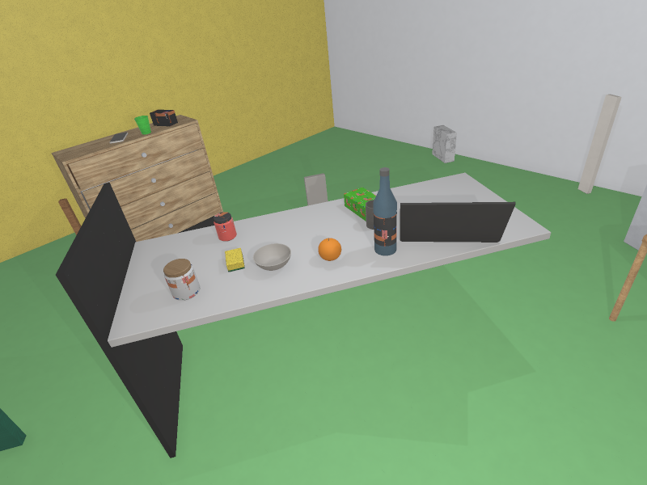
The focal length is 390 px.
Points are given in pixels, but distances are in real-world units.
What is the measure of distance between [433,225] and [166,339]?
1.22 m

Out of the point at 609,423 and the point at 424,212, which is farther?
the point at 609,423

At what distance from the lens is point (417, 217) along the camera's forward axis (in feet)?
4.12

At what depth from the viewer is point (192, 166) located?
2.44 meters

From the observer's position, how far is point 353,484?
1326 mm

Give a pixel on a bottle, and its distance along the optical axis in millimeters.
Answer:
(385,217), 1237 millimeters

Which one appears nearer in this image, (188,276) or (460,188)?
(188,276)

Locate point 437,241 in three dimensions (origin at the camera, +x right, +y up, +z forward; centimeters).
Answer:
(40.0, 0.4, 135.6)

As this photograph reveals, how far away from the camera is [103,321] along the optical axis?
1.13 m

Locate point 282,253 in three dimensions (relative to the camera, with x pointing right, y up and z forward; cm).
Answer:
(-14.4, -3.8, 136.6)

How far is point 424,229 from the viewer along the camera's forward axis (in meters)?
1.31

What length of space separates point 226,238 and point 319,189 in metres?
1.36

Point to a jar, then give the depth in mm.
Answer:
(181, 279), 1186 mm

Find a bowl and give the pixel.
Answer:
[272, 256]

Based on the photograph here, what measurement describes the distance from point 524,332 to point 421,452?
2.539ft

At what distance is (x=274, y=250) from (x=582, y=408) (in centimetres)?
130.2

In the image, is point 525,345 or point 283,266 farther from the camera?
point 525,345

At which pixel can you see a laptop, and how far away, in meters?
[454,221], 1.251 meters

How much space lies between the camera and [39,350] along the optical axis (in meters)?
2.00

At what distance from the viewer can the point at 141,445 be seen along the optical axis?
1518 mm

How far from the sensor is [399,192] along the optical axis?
1.69m
